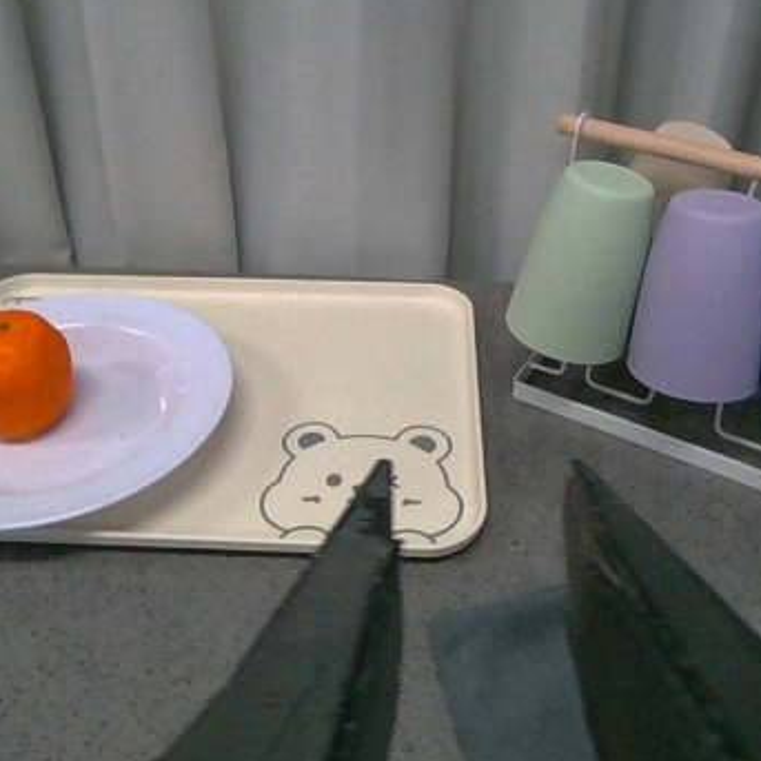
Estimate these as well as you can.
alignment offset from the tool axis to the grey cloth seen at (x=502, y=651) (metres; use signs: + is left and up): (-0.045, -0.285)
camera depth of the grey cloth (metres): 0.411
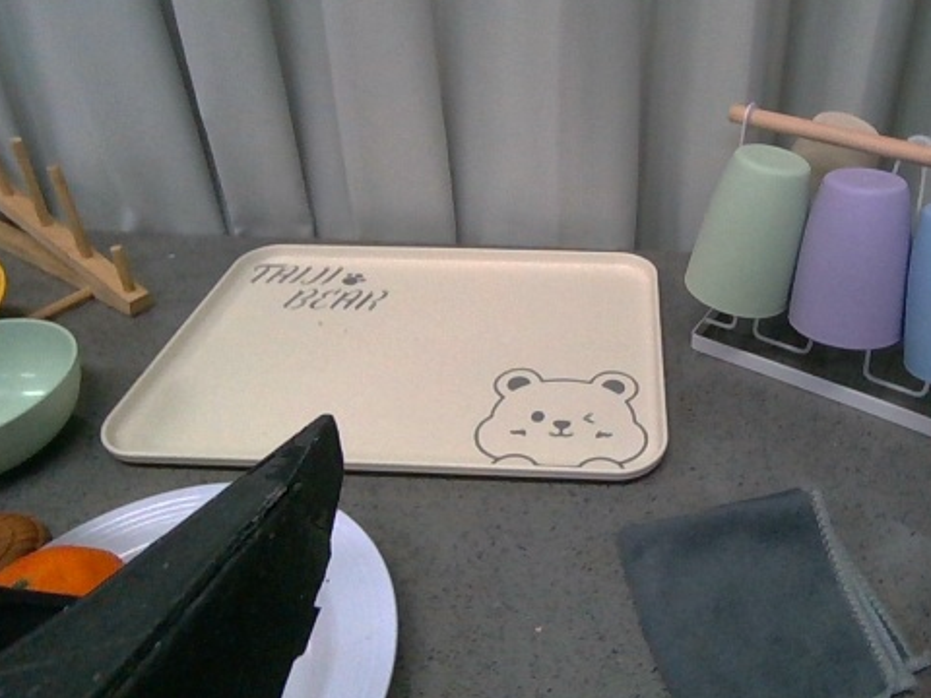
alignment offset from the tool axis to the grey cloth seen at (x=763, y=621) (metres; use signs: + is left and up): (-0.084, -0.284)
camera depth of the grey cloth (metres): 0.390
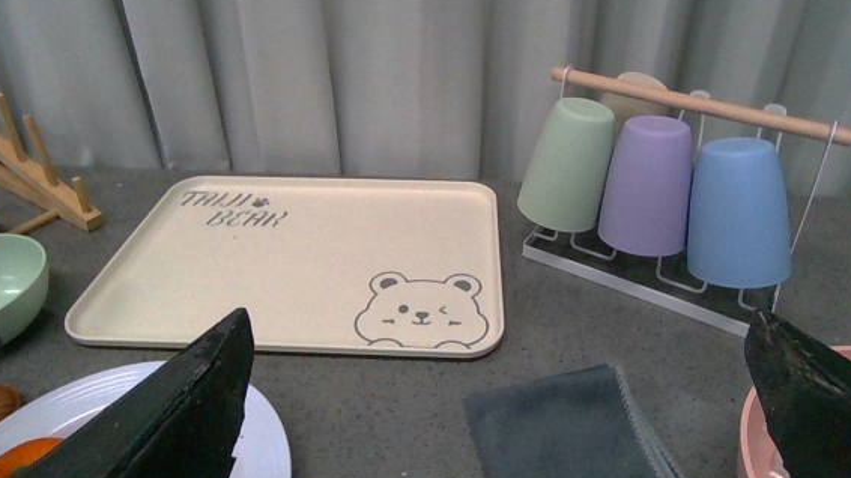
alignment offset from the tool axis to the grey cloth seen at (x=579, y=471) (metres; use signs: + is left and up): (-0.083, -0.283)
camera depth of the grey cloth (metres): 0.387
